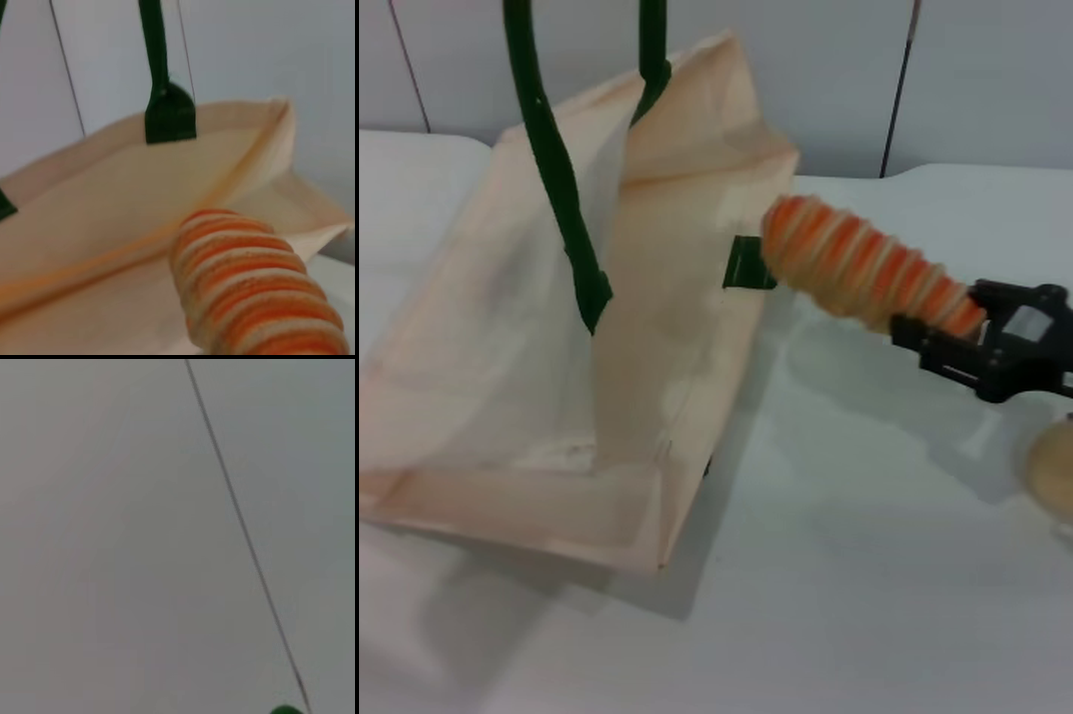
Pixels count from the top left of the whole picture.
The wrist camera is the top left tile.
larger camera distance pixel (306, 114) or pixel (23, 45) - Pixel (23, 45).
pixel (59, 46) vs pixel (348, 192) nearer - Pixel (348, 192).
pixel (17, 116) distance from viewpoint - 87.5 centimetres.
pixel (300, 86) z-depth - 45.6 centimetres.
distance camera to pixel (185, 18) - 56.6 centimetres.
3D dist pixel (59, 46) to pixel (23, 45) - 7.1 centimetres.
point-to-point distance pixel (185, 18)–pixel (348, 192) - 29.2 centimetres.
